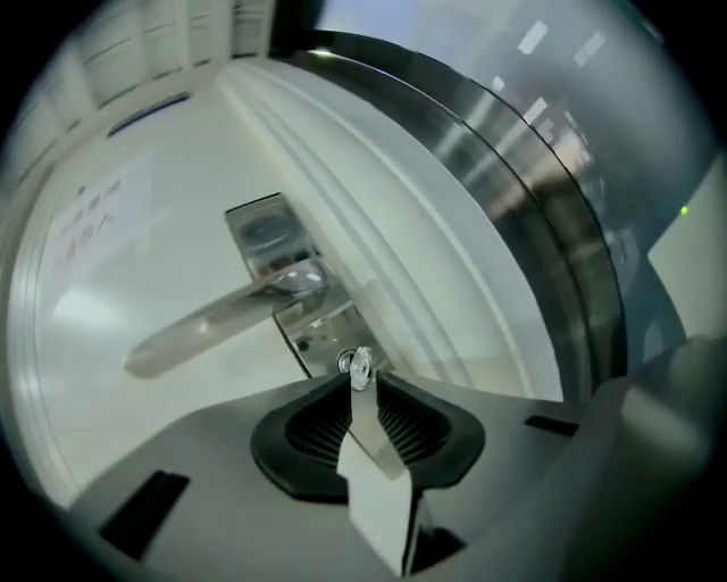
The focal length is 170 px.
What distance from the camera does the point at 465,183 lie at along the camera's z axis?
27.9 cm

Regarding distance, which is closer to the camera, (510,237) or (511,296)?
(511,296)

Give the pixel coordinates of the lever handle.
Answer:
[215, 318]

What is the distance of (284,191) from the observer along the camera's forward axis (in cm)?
17.0

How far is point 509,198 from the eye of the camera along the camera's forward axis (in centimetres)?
23.5

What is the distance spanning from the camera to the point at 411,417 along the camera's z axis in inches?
2.71

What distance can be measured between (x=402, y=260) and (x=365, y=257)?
34 millimetres

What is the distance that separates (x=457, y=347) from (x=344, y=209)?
0.547ft

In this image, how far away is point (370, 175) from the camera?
0.16 metres

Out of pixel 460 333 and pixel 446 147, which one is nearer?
pixel 460 333

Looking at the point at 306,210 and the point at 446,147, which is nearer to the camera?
the point at 306,210

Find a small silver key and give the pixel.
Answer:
(358,368)

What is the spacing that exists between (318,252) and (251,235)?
6.7 centimetres

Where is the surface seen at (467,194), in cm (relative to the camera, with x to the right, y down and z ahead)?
(19.9, -18.4, 28.4)

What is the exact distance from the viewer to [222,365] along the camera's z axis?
0.339ft

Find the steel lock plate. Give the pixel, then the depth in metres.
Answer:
(272, 244), 0.145 metres

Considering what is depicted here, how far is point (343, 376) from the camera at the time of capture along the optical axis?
4.03 inches

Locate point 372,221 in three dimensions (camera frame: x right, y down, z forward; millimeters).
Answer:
(6, -63, 155)

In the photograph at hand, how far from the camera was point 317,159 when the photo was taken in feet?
0.53

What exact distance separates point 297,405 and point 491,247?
1.081ft
